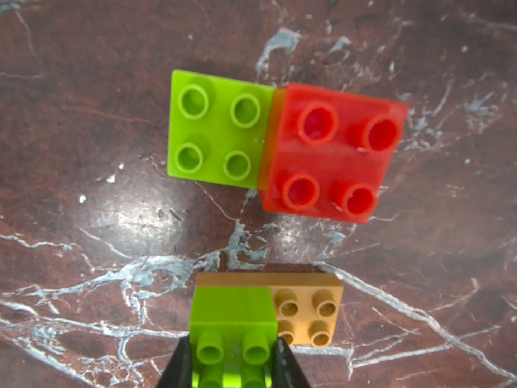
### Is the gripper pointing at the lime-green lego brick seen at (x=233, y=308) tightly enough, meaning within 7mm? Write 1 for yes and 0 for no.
0

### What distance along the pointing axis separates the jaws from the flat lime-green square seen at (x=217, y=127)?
Approximately 19mm

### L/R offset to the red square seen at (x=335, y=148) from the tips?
27mm to the right

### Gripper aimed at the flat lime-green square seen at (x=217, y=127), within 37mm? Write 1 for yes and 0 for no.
0

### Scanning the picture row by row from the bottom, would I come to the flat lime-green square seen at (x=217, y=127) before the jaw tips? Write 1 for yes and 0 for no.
0

